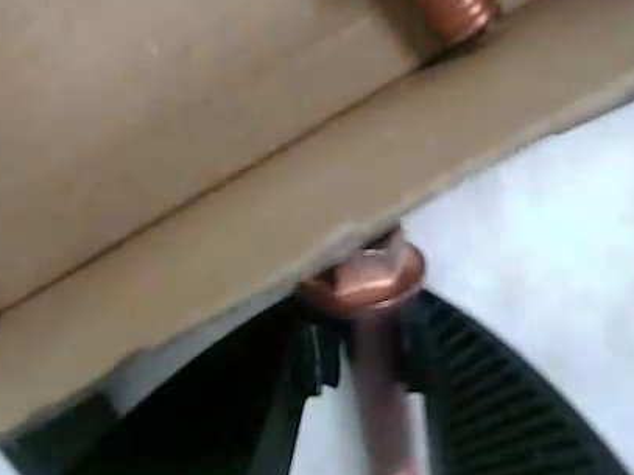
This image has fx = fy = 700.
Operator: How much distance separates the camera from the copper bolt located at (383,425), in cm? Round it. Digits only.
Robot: 13
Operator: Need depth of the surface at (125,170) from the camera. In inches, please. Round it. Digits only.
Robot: 5
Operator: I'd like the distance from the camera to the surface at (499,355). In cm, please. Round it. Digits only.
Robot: 11
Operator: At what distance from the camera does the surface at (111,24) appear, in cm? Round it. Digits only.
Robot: 11
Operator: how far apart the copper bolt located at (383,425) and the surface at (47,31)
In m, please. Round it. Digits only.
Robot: 0.09
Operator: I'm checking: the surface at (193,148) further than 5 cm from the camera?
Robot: Yes.
